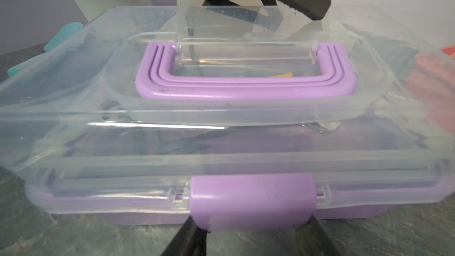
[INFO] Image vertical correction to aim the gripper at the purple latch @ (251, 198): up
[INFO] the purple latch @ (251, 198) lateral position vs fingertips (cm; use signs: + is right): +0.1
